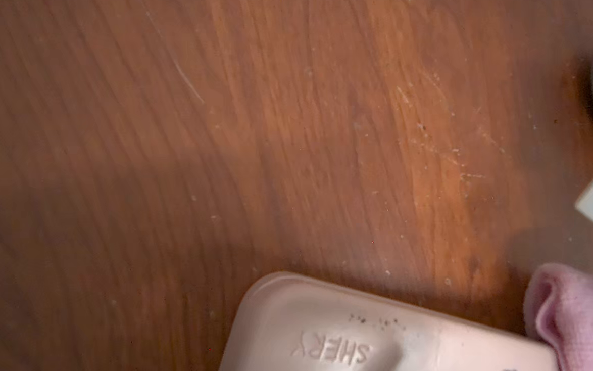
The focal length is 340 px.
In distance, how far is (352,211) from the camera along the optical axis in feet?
0.440

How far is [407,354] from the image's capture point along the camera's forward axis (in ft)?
0.336

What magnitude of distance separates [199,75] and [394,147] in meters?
0.079

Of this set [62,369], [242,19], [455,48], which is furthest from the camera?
[455,48]

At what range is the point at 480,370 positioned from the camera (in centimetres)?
10.9

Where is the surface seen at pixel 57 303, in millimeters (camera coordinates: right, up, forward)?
(-63, -30, 105)

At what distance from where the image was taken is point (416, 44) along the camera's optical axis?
0.495ft

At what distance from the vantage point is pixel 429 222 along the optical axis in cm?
14.5

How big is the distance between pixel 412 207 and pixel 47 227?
123 millimetres

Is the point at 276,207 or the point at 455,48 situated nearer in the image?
the point at 276,207

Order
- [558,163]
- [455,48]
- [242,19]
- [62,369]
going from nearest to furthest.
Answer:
[62,369] < [242,19] < [455,48] < [558,163]

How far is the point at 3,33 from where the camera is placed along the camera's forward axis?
108 millimetres

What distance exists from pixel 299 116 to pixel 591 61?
21.3cm

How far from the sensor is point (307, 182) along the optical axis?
0.424 feet

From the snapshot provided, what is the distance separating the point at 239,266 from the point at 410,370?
0.212 feet

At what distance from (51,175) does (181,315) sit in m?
0.051

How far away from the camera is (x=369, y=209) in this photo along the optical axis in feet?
0.447

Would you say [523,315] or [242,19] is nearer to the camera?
[242,19]

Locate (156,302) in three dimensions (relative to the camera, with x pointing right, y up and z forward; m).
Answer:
(-0.041, -0.033, 0.112)

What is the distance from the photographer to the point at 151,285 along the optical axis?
0.367 ft

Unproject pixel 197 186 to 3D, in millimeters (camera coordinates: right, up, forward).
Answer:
(-30, -1, 118)

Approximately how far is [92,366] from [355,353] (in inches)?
2.90

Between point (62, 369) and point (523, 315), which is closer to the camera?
point (62, 369)
